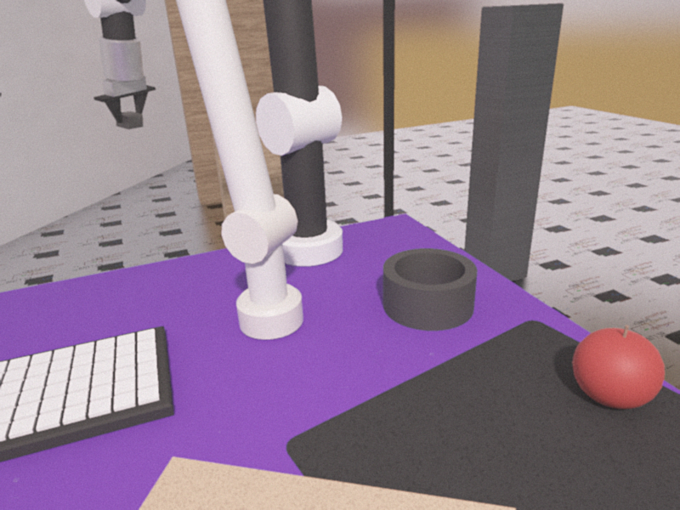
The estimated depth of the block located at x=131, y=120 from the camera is 962 millimeters.
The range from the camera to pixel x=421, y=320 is 520 millimeters.
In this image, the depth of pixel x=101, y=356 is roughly 478 millimeters.
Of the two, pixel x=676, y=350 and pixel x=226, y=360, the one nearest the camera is pixel x=226, y=360.
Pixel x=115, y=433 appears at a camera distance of 412 millimeters.
